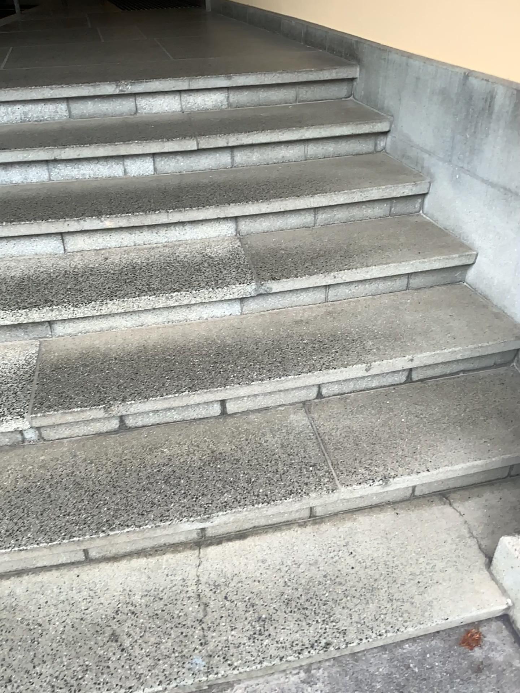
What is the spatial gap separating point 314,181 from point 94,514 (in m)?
1.43

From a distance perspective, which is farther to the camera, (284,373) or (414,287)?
(414,287)

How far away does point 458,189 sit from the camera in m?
1.99

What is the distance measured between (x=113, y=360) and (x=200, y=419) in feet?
1.06

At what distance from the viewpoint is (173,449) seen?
165 cm

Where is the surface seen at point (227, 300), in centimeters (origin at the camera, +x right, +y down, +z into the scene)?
(-10, -13, 190)

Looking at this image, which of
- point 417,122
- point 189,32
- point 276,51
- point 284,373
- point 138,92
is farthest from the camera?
point 189,32

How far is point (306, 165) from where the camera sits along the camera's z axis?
7.54ft

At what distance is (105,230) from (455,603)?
1564mm

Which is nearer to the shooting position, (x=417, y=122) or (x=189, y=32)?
(x=417, y=122)

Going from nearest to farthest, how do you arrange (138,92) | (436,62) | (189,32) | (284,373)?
1. (284,373)
2. (436,62)
3. (138,92)
4. (189,32)

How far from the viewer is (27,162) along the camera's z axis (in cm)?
216

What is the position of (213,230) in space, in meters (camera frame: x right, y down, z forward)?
(-0.16, -0.40, 2.09)

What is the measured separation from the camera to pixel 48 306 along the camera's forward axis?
1.79 m

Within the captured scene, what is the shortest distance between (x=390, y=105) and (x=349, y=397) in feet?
4.09

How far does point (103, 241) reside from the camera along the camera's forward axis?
201 cm

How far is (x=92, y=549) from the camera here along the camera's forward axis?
1.48 metres

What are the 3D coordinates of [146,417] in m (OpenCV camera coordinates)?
(-0.32, 0.22, 1.65)

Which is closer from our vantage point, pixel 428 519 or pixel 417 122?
pixel 428 519

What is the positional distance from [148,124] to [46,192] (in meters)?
0.51

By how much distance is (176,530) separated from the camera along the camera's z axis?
1477mm

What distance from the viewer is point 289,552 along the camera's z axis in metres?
1.52

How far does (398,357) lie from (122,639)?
1.08 metres
